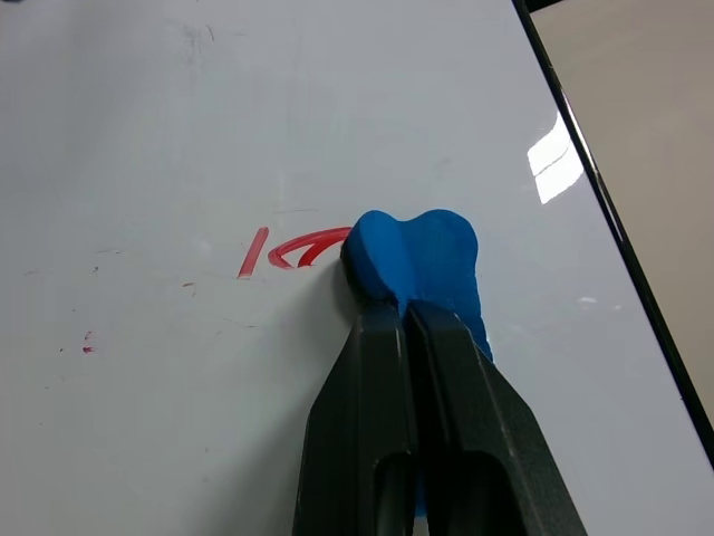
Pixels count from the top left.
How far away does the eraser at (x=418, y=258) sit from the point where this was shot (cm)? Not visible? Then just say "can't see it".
11.3 cm, roughly.
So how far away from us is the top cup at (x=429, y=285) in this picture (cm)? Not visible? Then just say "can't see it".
can't see it
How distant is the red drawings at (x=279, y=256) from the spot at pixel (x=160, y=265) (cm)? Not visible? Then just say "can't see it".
3.5 cm or so.
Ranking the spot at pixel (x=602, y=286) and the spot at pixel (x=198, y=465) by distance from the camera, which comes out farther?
The spot at pixel (x=602, y=286) is farther.
